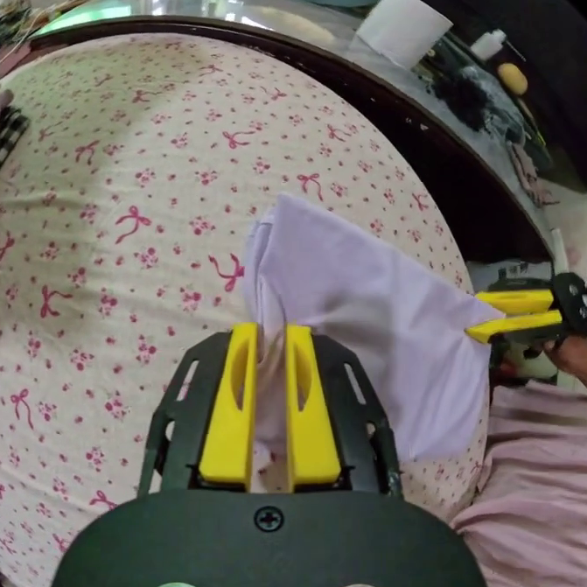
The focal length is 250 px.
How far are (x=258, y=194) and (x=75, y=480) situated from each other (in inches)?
12.72

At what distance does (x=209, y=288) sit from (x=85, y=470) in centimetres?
20.2

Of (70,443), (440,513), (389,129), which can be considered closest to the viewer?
(70,443)

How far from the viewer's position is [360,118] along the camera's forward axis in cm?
31.6

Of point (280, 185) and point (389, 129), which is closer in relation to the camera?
point (280, 185)

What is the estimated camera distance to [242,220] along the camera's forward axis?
0.22 m

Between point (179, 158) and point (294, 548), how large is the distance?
288 mm

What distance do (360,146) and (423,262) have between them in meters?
0.17

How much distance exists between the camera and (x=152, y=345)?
0.572 ft

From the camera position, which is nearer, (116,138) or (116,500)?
(116,500)

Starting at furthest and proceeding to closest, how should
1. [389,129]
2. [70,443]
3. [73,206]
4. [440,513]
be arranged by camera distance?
[389,129], [440,513], [73,206], [70,443]

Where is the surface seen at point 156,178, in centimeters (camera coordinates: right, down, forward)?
(-12.9, -11.6, 20.4)

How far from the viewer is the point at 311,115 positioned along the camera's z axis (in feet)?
0.93

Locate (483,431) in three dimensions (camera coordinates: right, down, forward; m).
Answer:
(0.311, 0.204, 0.285)

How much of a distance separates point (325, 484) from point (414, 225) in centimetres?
31.4

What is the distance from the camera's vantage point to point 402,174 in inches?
12.27

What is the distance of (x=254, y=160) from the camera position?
0.24 meters

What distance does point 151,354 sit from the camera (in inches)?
6.79

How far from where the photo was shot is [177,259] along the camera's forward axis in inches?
7.71

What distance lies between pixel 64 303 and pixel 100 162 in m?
0.15

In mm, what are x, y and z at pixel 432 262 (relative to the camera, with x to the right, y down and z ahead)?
(179, -45, 292)

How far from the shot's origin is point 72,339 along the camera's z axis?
5.95 inches

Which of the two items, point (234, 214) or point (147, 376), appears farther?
point (234, 214)
